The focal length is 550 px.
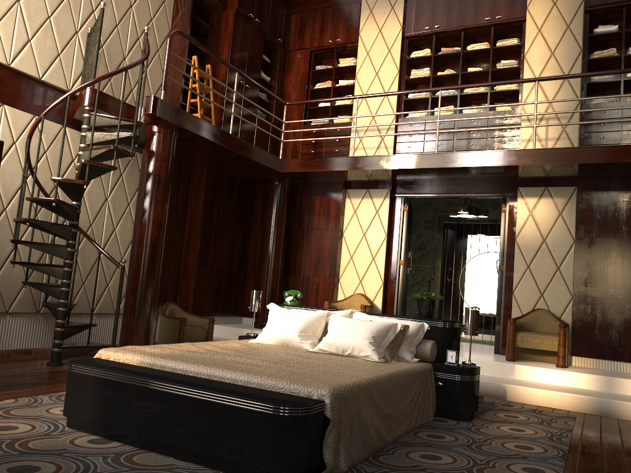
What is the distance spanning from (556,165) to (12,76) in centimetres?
508

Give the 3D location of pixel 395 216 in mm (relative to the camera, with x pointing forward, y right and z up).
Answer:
(6837, 998, 251)

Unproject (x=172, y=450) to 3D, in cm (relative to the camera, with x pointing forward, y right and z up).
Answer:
(242, -63, -95)

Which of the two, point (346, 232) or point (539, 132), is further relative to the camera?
point (346, 232)

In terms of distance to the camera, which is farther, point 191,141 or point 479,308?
point 479,308

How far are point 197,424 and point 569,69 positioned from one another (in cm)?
558

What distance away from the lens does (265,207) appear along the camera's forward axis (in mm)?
7481

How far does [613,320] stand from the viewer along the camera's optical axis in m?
5.41

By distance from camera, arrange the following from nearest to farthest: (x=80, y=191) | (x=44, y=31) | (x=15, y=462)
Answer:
(x=15, y=462) → (x=80, y=191) → (x=44, y=31)

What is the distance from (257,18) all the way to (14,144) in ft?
12.0

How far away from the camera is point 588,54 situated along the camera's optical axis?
6150mm

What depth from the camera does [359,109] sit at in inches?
280

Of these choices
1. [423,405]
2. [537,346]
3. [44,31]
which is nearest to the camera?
[423,405]

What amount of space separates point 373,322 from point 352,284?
321cm

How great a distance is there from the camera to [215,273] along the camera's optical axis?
270 inches

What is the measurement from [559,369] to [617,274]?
1.19m

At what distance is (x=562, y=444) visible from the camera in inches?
129

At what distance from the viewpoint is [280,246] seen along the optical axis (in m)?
6.94

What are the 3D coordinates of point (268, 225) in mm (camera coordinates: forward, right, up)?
(6961, -593, 145)

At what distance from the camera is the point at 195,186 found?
6.72 m

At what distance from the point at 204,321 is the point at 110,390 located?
11.1 feet

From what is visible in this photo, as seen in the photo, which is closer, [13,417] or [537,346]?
[13,417]

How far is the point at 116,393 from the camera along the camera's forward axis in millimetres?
2573
